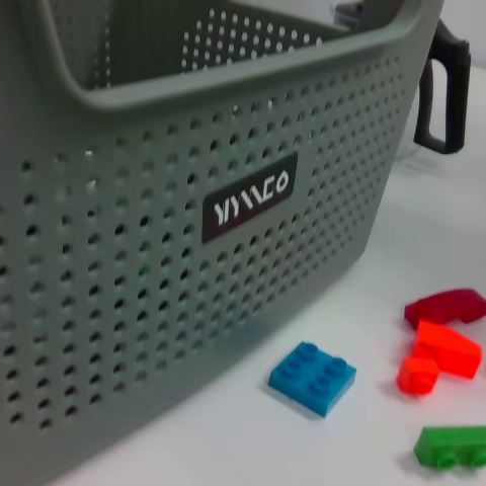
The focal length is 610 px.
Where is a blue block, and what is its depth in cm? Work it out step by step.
Pixel: (312, 378)
Opposite edges: (283, 359), (342, 394)
Apparent span = √((342 − 283)² + (394 − 359)²) = 69 px
Real span ≈ 3.2 cm
Depth = focal length × real span ÷ apparent span = 610 × 3.2 ÷ 69 = 28.3 cm
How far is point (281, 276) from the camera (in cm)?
29.7
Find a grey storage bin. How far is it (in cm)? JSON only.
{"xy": [90, 254], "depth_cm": 19.6}
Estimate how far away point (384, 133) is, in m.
0.33
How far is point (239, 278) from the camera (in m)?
0.27
